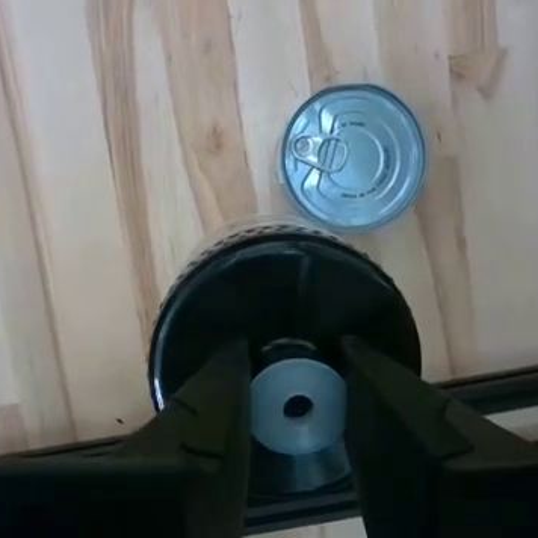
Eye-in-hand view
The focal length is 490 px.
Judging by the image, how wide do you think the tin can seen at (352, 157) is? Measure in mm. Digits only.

84

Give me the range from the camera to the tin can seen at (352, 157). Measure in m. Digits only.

0.282

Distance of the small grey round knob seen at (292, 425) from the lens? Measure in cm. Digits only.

9.4

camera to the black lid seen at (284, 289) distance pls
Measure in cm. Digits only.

11.4

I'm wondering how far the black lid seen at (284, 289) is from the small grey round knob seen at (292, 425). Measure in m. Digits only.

0.033

